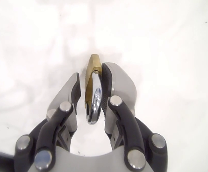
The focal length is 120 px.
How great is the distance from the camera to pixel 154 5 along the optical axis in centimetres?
10.3

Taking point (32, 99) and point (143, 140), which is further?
point (32, 99)

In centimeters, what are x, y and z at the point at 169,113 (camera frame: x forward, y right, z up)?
(18.0, 9.2, -3.8)

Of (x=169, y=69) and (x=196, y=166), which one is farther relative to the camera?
(x=196, y=166)

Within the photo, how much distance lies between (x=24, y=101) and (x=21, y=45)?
2.71 inches

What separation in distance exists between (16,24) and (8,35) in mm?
14

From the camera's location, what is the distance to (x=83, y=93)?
0.145 meters

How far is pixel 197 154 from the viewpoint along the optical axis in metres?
0.257

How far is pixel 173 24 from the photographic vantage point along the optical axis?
114 millimetres

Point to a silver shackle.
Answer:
(94,104)

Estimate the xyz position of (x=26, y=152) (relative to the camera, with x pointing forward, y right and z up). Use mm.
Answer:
(64, -42, -36)

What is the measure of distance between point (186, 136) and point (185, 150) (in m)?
0.045

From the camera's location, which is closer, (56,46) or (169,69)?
(56,46)

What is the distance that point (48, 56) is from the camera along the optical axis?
0.382 feet

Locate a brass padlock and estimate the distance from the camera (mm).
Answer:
[92,70], 93 mm

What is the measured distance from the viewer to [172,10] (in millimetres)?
107

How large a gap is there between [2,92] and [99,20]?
136mm

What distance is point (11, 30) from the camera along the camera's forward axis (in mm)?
99

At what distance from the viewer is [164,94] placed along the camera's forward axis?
0.526 ft
